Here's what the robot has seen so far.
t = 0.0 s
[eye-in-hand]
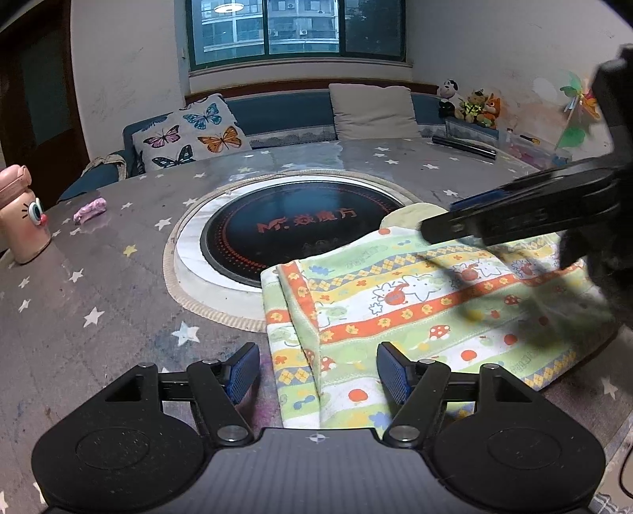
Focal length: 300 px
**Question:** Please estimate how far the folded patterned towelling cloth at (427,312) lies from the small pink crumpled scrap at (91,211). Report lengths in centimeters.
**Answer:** 49.6 centimeters

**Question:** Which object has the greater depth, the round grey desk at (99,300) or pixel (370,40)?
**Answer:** pixel (370,40)

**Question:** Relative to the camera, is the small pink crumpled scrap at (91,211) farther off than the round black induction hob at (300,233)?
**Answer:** yes

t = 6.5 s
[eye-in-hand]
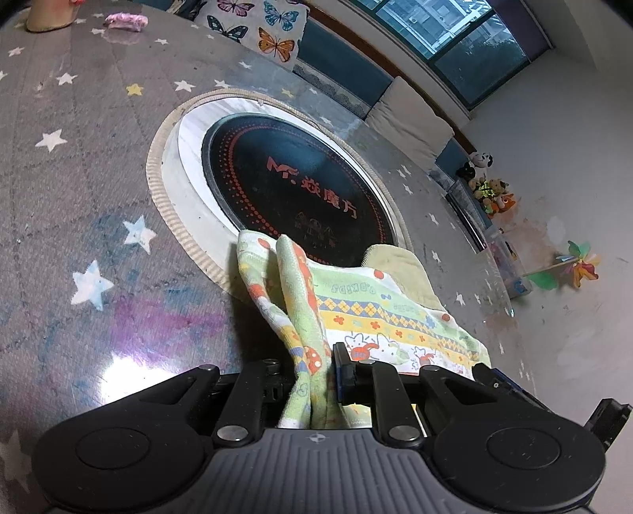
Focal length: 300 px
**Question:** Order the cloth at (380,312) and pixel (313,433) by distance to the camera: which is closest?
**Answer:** pixel (313,433)

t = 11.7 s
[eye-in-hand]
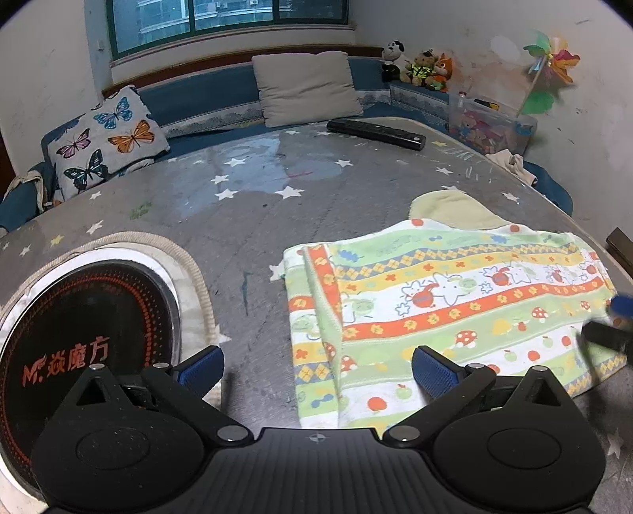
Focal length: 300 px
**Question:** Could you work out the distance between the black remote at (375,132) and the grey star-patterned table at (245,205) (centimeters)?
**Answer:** 25.7 centimeters

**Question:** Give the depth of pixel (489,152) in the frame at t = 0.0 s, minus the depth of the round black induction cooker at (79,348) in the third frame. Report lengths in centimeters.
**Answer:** 36.8 centimeters

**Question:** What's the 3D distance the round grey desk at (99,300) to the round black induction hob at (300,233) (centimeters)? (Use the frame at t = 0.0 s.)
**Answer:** 21.4 centimeters

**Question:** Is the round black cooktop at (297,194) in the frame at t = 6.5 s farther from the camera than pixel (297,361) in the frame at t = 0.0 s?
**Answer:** yes

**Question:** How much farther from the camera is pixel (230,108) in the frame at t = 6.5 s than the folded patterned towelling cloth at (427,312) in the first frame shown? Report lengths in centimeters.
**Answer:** 8.6 centimeters

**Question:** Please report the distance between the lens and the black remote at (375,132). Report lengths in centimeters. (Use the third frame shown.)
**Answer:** 41.6 centimeters

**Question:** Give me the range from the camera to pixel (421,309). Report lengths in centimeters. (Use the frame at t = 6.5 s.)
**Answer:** 23.6 centimeters

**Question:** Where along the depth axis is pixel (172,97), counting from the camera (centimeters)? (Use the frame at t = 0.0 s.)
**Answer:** 148.6 centimeters

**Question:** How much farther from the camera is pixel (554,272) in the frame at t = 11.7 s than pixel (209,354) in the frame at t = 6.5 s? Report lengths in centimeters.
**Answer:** 6.0 centimeters

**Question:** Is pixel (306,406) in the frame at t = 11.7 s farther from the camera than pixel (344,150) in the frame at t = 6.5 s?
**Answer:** no

